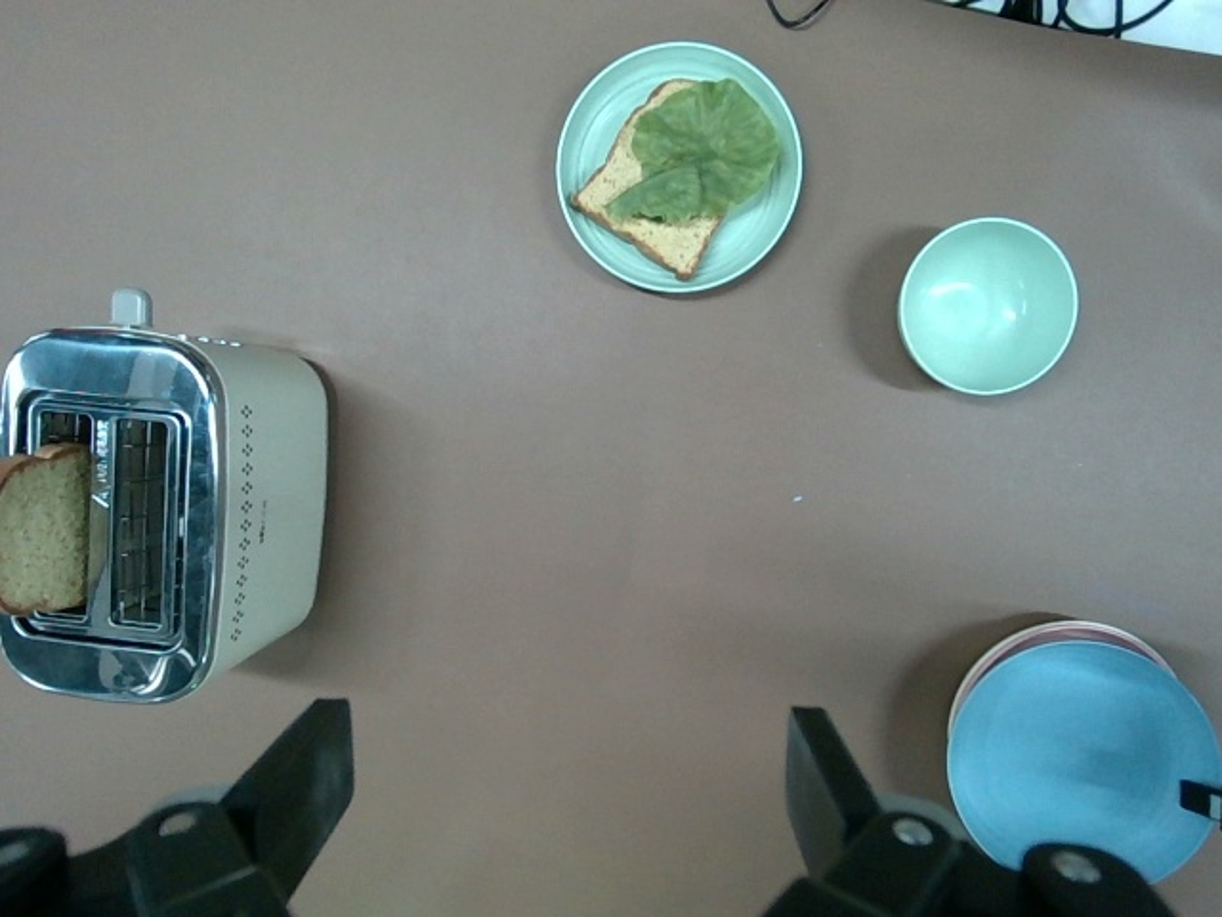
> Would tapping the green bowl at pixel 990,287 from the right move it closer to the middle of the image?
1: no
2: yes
2
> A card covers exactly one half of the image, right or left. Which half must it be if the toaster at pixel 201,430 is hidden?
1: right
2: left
2
